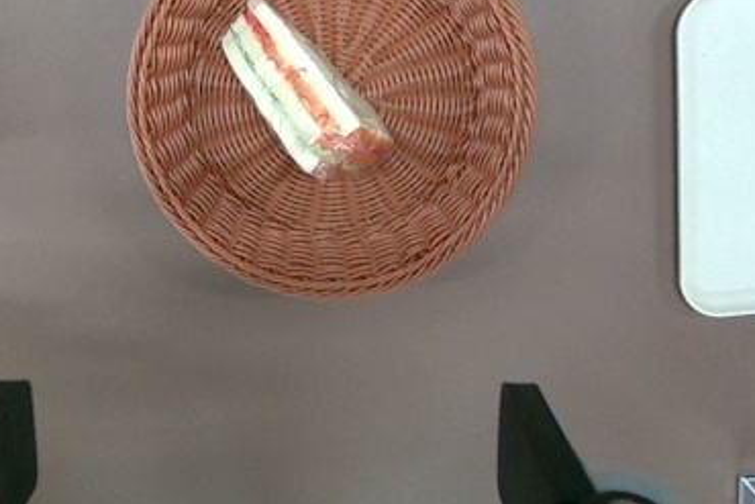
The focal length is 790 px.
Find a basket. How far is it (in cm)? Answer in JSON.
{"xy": [411, 13], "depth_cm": 59.7}
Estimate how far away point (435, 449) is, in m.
0.676
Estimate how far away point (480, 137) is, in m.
0.602
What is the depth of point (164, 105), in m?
0.590
